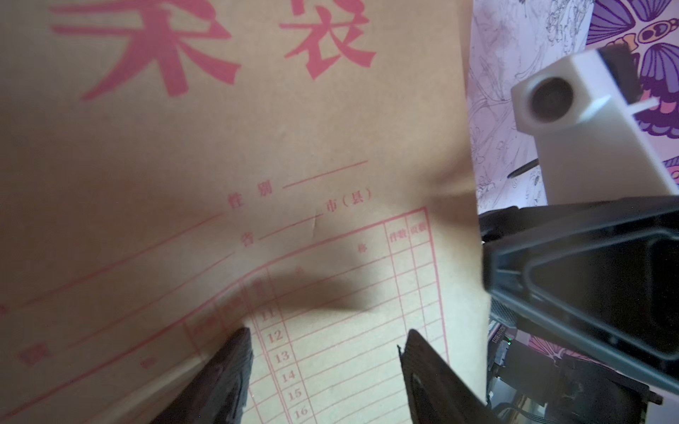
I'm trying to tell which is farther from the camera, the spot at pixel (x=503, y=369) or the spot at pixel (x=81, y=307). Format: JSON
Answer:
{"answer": "spot at pixel (x=503, y=369)"}
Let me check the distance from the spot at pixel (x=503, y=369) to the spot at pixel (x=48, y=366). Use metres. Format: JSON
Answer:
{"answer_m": 0.484}
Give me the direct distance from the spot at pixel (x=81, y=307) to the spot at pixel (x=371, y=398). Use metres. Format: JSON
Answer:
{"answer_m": 0.133}
